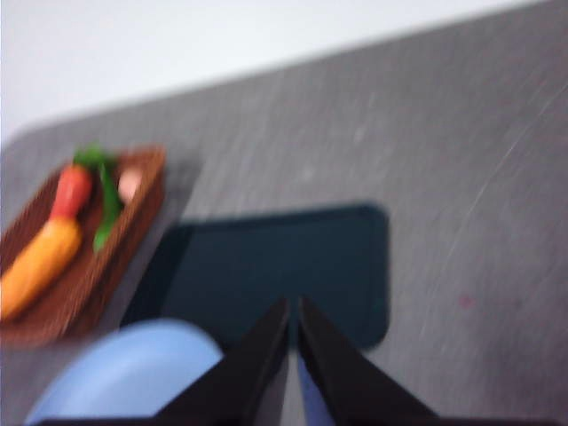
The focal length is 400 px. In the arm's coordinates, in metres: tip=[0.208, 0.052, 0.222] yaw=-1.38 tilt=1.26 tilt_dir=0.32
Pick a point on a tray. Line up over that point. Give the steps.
Tray: at (276, 265)
Where the gripper would land: below the image
Error right in the image ≈ -0.087 m
Error up in the image ≈ 0.195 m
Image right, in the arm's axes = (cos(yaw), sin(yaw)) = (cos(-1.38), sin(-1.38)) = (0.190, -0.982)
Image up, in the arm's axes = (-sin(yaw), cos(yaw)) = (0.982, 0.190)
Move = error right × image right + error up × image up = -0.087 × (0.190, -0.982) + 0.195 × (0.982, 0.190) = (0.175, 0.122) m
New position = tip + move = (0.208, 0.052) + (0.175, 0.122) = (0.383, 0.174) m
Length of the move = √(0.175² + 0.122²) = 0.213 m
Lined up to begin with (within 0.02 m)? 0.213 ≥ 0.02, so no
